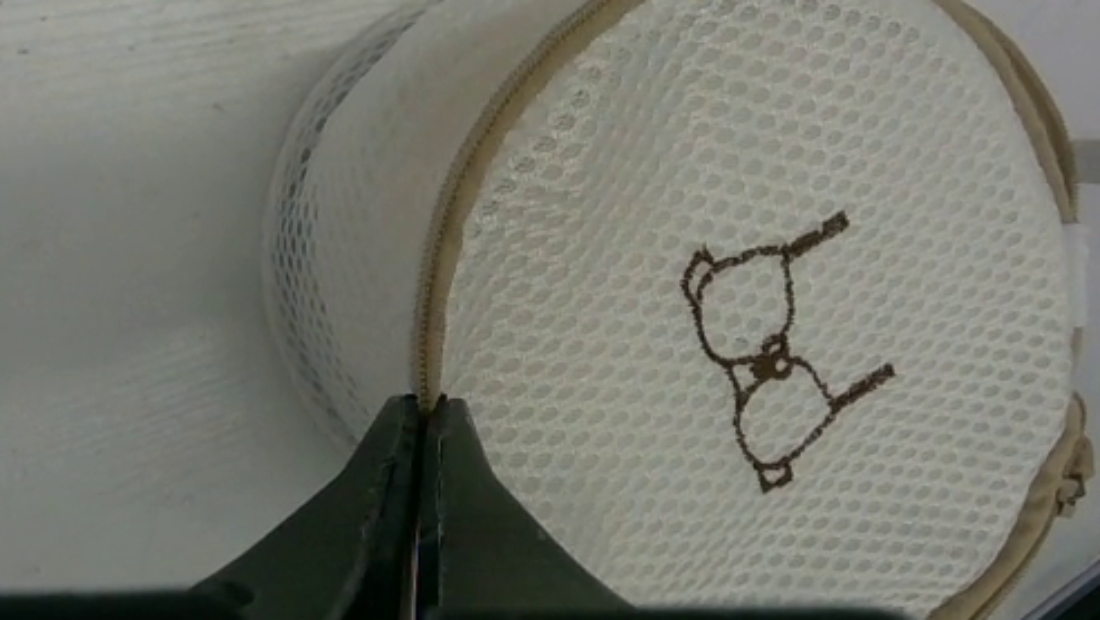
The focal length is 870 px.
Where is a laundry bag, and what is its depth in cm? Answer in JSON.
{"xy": [714, 211], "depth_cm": 15.9}
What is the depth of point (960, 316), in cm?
18.1
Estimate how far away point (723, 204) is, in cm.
16.0
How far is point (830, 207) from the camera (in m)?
0.167
